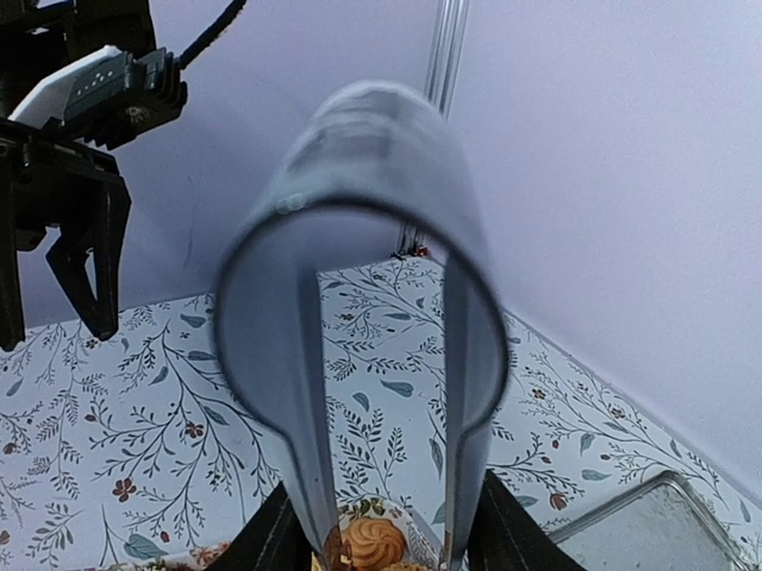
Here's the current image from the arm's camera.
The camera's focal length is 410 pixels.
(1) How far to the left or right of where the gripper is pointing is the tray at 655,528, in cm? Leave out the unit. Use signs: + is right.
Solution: 22.1
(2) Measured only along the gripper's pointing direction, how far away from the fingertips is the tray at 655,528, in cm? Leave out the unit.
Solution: 6.5
